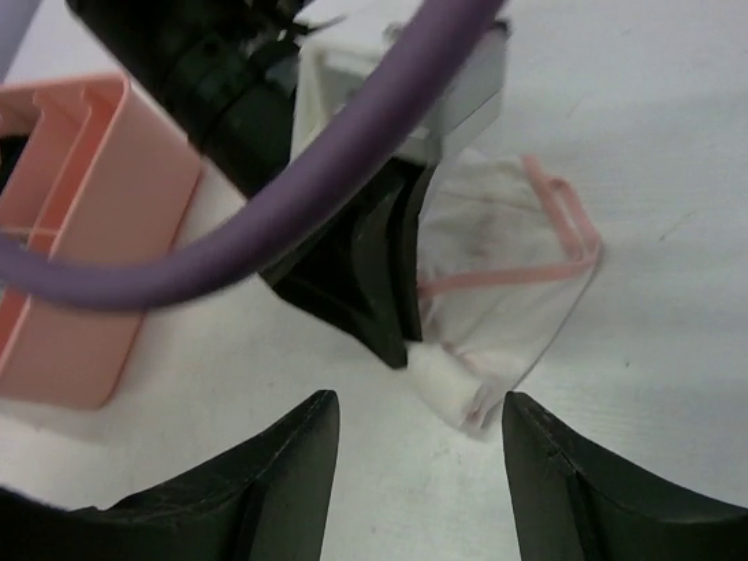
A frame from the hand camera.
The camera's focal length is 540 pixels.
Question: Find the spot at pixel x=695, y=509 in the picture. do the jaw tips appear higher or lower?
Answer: The jaw tips are higher in the picture.

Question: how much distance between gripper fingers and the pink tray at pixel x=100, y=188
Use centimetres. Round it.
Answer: The pink tray at pixel x=100, y=188 lies roughly 31cm from the fingertips.

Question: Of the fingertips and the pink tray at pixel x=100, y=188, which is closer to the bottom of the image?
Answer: The fingertips are closer to the bottom edge than the pink tray at pixel x=100, y=188.

